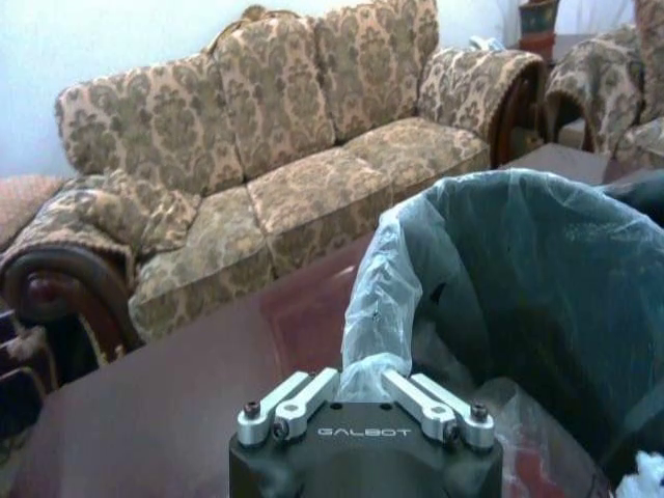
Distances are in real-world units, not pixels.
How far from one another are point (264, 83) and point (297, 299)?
1215 millimetres

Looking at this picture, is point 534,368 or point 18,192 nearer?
point 534,368

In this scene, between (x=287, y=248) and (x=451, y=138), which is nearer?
(x=287, y=248)

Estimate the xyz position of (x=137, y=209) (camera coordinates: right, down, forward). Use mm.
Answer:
(-833, -138, 1413)

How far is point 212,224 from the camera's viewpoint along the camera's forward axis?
4.996ft

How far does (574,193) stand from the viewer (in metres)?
0.281

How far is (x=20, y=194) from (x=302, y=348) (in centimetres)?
157.9

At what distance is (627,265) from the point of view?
258 millimetres

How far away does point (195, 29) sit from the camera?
1.901 metres

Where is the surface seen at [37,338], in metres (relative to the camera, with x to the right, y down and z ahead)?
(-1.085, 0.235, 1.225)

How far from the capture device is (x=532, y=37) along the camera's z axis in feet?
8.109

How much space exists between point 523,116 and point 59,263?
2.067 metres

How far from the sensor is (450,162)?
62.71 inches

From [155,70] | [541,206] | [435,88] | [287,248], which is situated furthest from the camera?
[435,88]

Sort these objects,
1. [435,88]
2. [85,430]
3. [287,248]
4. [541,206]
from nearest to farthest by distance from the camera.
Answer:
[541,206] < [85,430] < [287,248] < [435,88]

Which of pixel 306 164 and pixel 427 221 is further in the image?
pixel 306 164

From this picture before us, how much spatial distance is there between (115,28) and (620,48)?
2420mm

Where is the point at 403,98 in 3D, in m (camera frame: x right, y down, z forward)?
(0.408, -0.707, 2.057)

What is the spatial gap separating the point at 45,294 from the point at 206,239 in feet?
1.827

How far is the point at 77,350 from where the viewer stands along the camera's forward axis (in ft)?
4.474

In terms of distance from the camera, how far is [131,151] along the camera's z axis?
1.659 meters

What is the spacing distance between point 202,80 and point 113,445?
143.3 centimetres

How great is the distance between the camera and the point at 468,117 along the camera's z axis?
1.732 meters
